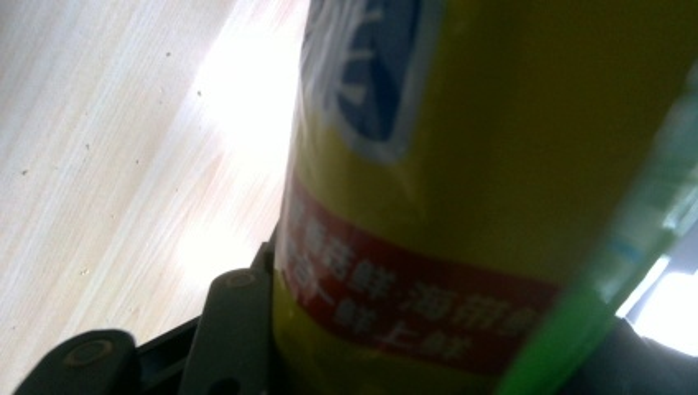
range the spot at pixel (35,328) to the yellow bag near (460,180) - 0.266 m
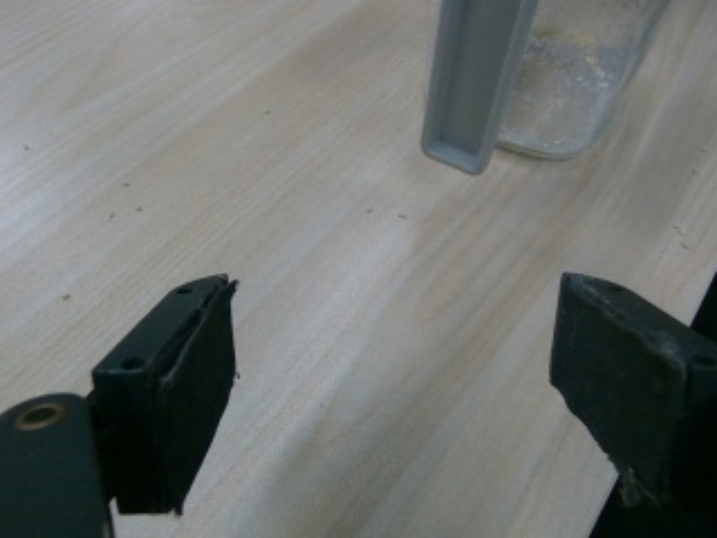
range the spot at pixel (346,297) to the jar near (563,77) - 0.132 m
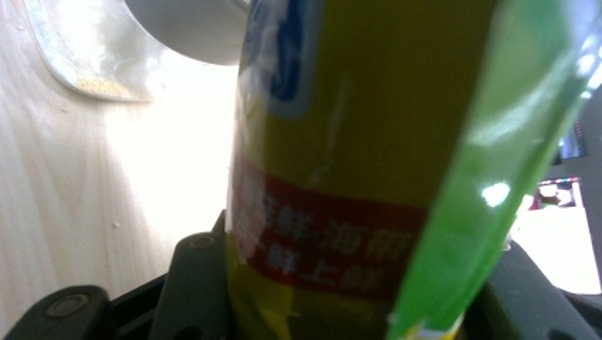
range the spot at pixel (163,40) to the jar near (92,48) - 0.079 m
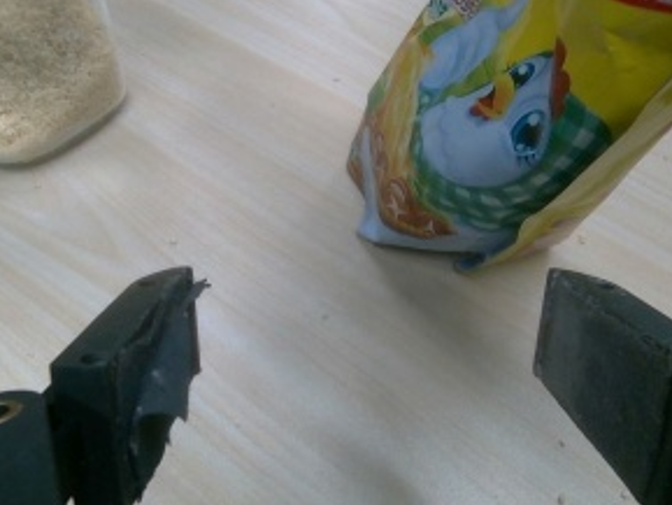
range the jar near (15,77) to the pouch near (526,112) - 0.181 m
